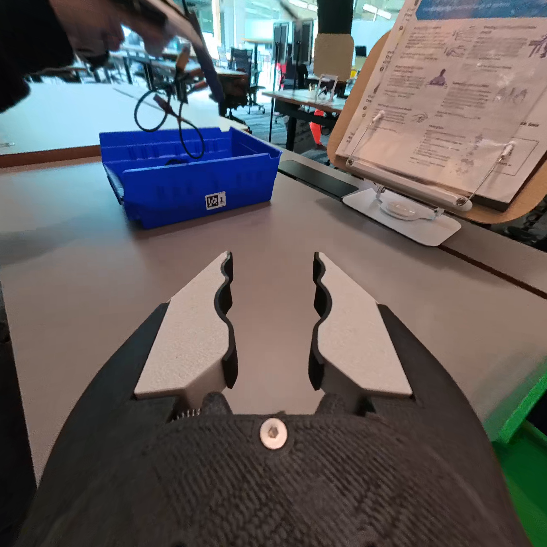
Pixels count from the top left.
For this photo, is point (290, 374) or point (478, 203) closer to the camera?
Point (290, 374) is in front.

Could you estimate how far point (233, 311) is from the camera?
Roughly 288 mm from the viewpoint.

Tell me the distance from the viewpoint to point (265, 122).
4437 mm, roughly.

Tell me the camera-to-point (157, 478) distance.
That's 43 mm.

